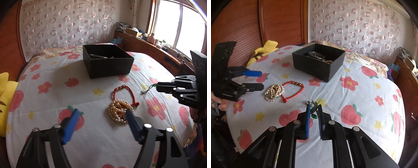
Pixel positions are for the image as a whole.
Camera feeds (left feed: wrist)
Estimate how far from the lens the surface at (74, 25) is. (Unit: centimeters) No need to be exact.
About 144 centimeters.
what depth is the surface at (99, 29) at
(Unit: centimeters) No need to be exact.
Roughly 173 centimeters.
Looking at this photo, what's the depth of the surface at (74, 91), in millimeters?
I'd estimate 175 millimeters.
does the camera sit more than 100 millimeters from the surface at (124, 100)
Yes
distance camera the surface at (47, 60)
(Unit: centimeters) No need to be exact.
The surface at (47, 60) sits about 28 centimeters away.
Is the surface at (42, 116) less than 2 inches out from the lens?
No
